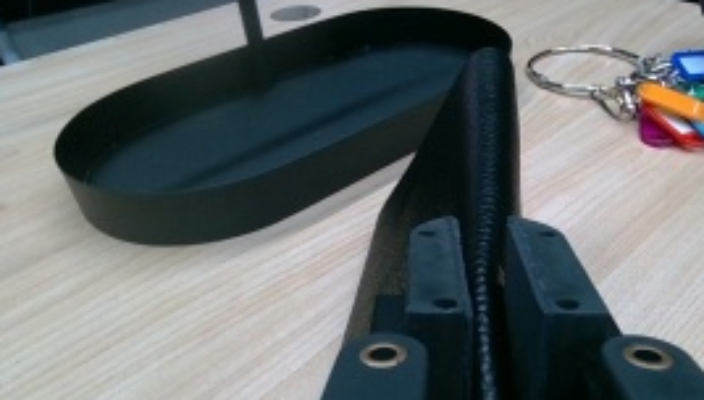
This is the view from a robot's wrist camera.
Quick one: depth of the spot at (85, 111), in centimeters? Roughly 35.1 cm.
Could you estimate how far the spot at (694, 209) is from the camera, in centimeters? Roughly 26.3 cm.
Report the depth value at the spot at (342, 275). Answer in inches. Roughly 10.0 in.
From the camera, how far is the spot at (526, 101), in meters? Roughly 0.378 m.
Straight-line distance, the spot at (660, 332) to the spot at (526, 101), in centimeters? Roughly 21.1 cm.
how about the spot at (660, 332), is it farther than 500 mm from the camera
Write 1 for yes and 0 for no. 0
